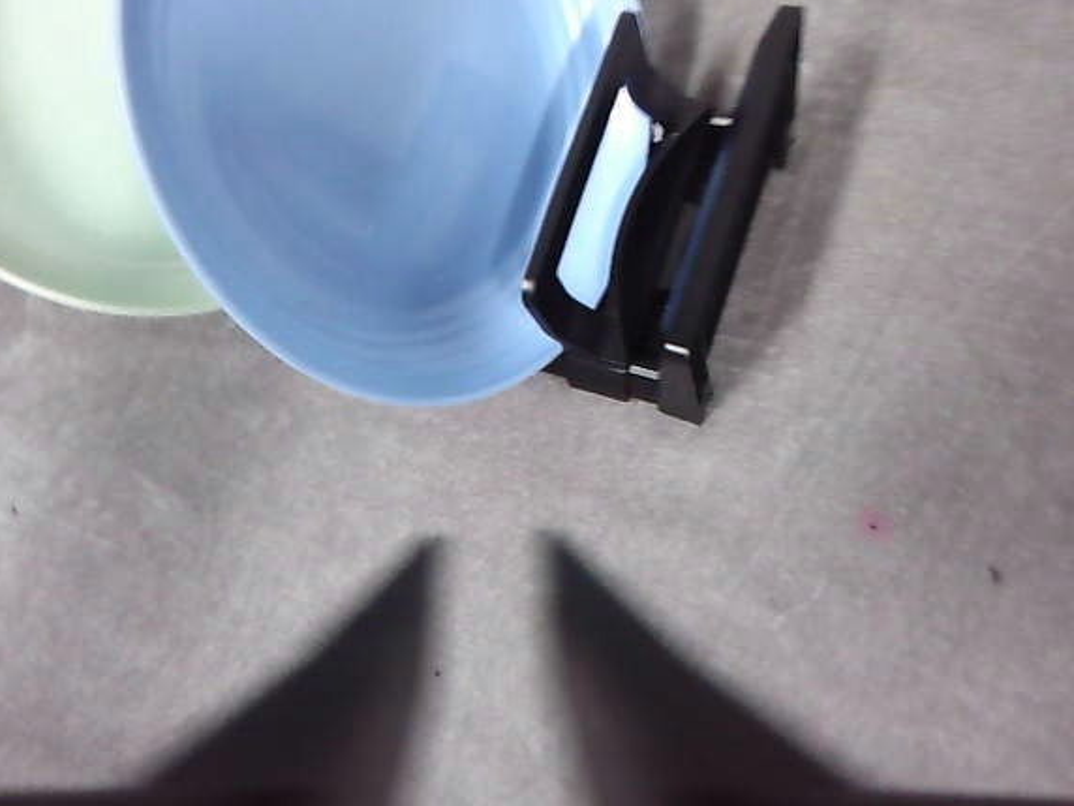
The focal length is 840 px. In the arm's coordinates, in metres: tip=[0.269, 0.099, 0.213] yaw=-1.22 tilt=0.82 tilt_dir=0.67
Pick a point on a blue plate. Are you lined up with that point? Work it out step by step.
Blue plate: pixel (363, 136)
Going straight down, the gripper lands at: (660, 648)
Error right in the picture ≈ -0.074 m
Error up in the picture ≈ 0.155 m
Picture right, in the arm's axes = (cos(yaw), sin(yaw)) = (cos(-1.22), sin(-1.22)) = (0.344, -0.939)
Picture up, in the arm's axes = (-sin(yaw), cos(yaw)) = (0.939, 0.344)
Move = error right · picture right + error up · picture up = -0.074 · (0.344, -0.939) + 0.155 · (0.939, 0.344) = (0.120, 0.123) m
New position = tip + move = (0.269, 0.099) + (0.120, 0.123) = (0.389, 0.222) m
Distance to move = √(0.120² + 0.123²) = 0.172 m
Lined up (within 0.02 m)? 0.172 ≥ 0.02, so no
